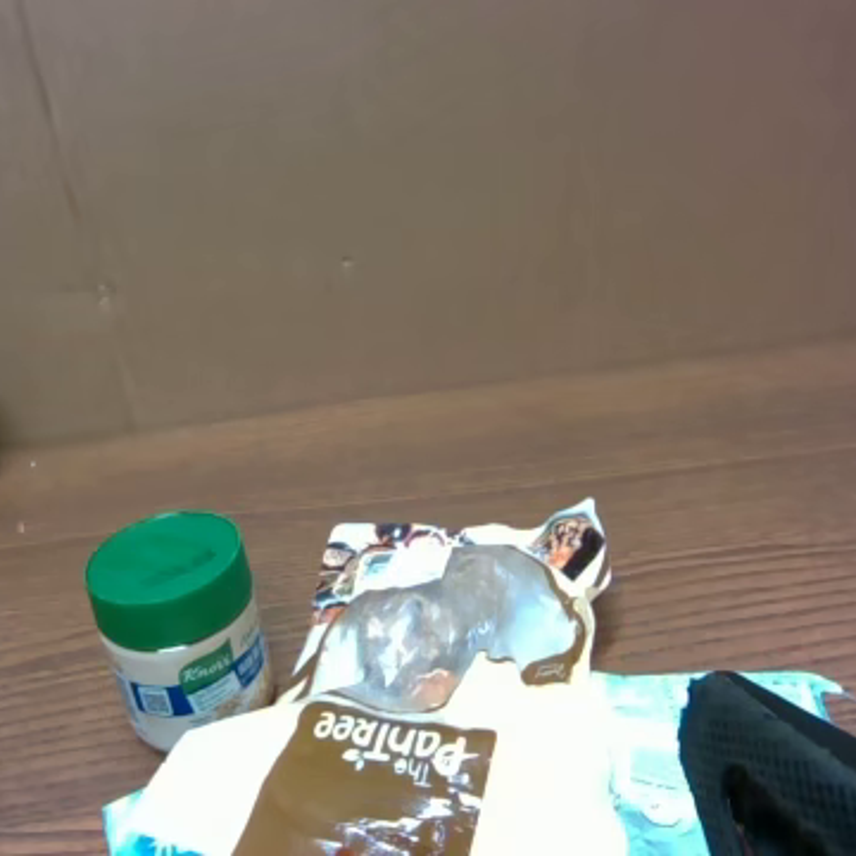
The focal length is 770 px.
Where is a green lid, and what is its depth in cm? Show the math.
Position in the image: (170, 578)
Opposite edges: (90, 600), (247, 561)
Size in the image = sqrt((247 - 90)**2 + (600 - 561)**2) = 162 px
Actual size ~ 6.2 cm
Depth = focal length * actual size / size in the image = 770 * 6.2 / 162 = 29.5 cm
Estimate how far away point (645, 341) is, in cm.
62.3
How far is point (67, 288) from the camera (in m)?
0.608
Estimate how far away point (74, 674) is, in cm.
38.7
